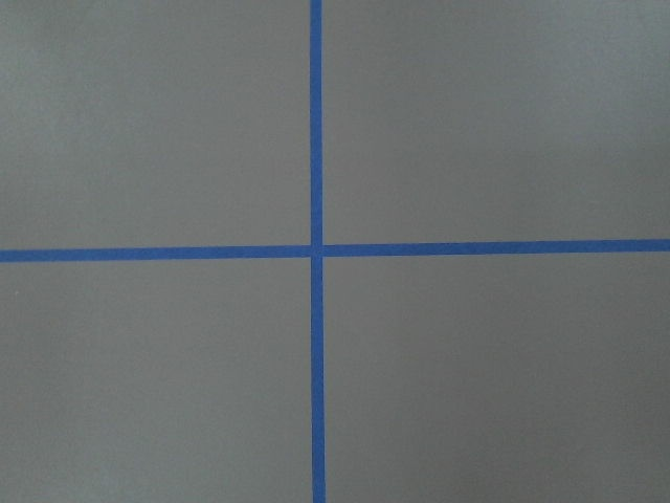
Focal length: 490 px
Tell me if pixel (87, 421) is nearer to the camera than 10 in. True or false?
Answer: false
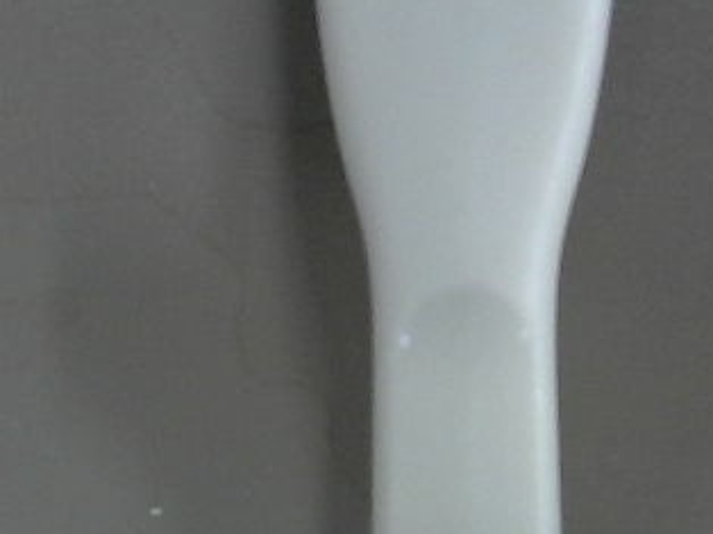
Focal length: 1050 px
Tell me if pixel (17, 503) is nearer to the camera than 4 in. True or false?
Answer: false
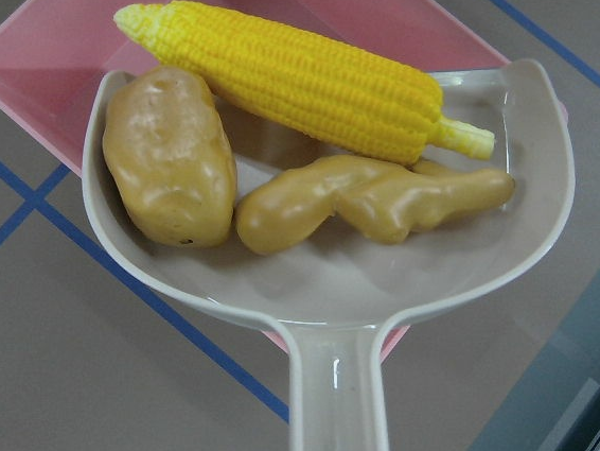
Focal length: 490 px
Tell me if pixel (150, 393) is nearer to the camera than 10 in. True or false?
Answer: false
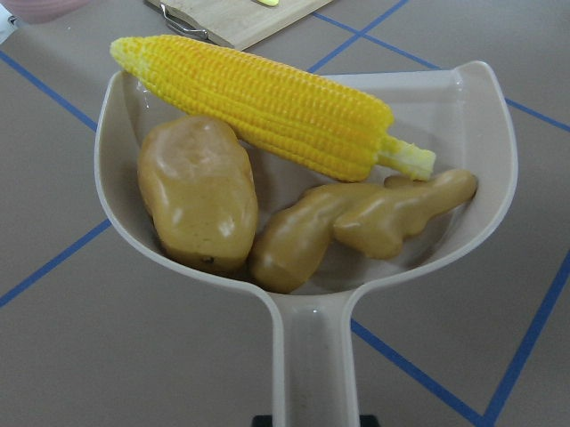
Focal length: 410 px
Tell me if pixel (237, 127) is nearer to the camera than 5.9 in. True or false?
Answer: false
